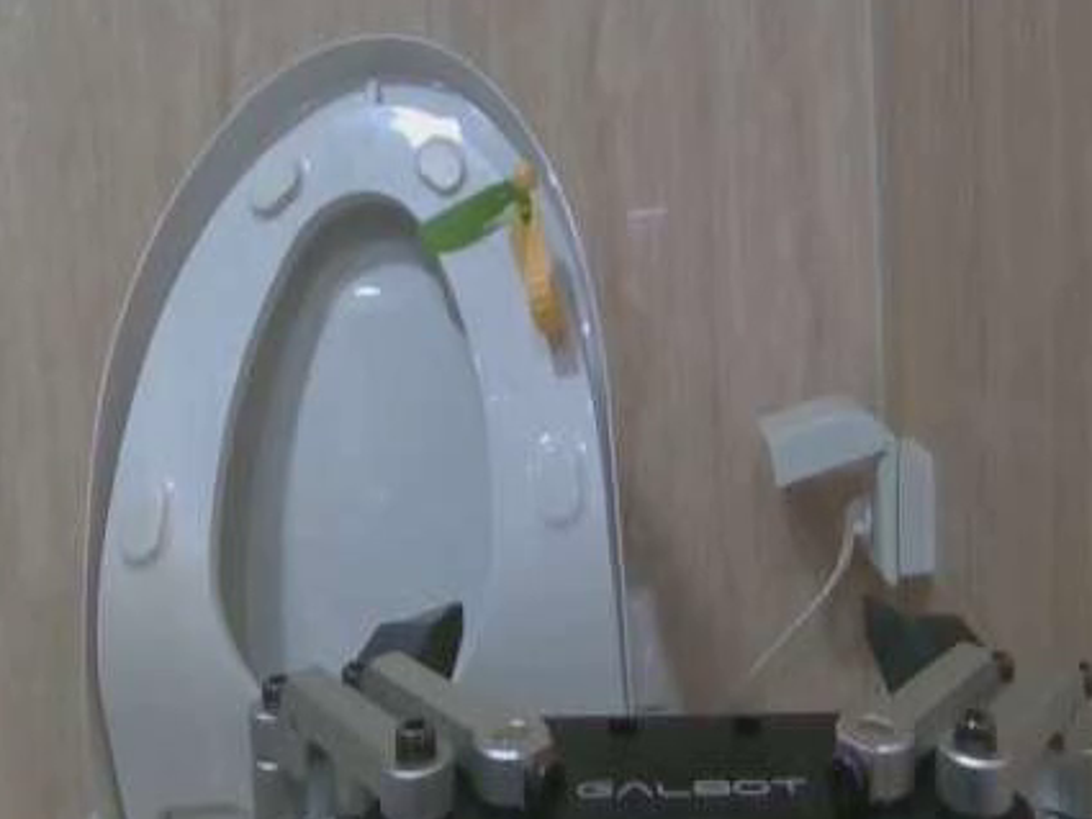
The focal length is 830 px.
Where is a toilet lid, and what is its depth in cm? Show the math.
Position in the image: (350, 437)
Edges: (93, 463), (611, 431)
Apparent size = √((611 - 93)² + (463 - 431)²) = 519 px
Actual size ≈ 37.3 cm
Depth = focal length · actual size / apparent size = 830 · 37.3 / 519 = 59.7 cm
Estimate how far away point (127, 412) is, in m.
0.60
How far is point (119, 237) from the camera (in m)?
0.93
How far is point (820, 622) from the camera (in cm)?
94.2
